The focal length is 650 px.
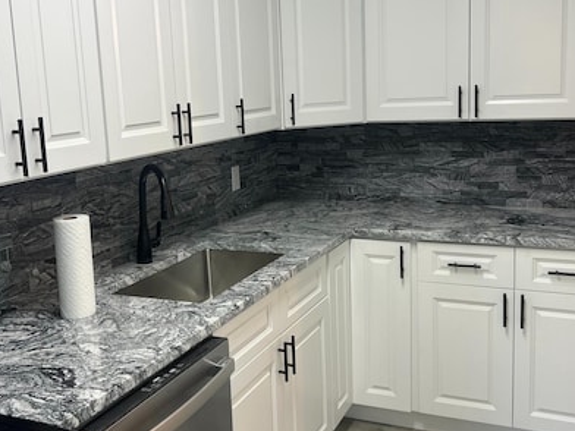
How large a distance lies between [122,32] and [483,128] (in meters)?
1.88

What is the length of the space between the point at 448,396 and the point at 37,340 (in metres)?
1.82

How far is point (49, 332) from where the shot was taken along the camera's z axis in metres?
1.69

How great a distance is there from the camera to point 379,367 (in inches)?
113

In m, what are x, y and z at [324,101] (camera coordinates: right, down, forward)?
(0.17, -0.52, 2.92)

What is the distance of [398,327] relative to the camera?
2807mm

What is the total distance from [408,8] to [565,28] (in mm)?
649

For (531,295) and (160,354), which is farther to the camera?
(531,295)

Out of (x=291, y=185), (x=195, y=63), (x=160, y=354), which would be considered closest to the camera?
(x=160, y=354)

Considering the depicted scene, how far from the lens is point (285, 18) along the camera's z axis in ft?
9.22

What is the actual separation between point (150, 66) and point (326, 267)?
105 centimetres

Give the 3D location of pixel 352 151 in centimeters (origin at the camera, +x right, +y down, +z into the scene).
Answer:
(34, -33, 337)

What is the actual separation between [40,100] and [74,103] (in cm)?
12

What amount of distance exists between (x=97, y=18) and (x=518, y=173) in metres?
2.10

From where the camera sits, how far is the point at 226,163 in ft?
9.90

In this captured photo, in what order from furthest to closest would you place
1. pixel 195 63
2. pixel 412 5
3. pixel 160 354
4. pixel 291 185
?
pixel 291 185 > pixel 412 5 > pixel 195 63 > pixel 160 354

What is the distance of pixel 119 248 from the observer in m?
2.29

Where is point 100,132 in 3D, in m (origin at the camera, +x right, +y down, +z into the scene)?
(-0.52, -0.23, 1.80)

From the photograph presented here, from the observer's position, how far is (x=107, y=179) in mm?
2236

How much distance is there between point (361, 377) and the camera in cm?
291

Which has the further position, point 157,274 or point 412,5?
point 412,5

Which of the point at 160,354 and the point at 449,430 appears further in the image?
the point at 449,430

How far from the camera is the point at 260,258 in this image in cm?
243
